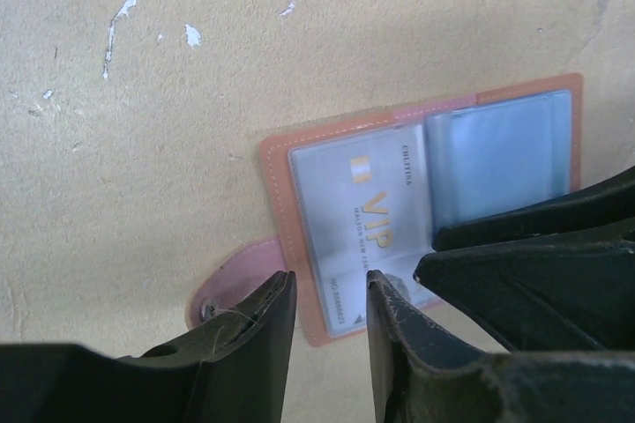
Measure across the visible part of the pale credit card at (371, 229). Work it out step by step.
True span ≈ 6.2 cm
Edges: (308, 242), (431, 218)
Apparent span = √((431 − 308)² + (242 − 218)²) = 125 px
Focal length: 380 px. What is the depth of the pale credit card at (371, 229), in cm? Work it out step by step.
Depth = focal length × true span ÷ apparent span = 380 × 6.2 ÷ 125 = 18.8 cm
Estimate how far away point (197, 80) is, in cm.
14.2
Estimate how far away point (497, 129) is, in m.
0.18
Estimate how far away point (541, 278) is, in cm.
13.3
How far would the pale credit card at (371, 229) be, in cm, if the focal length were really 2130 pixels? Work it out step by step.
Depth = focal length × true span ÷ apparent span = 2130 × 6.2 ÷ 125 = 105.6 cm
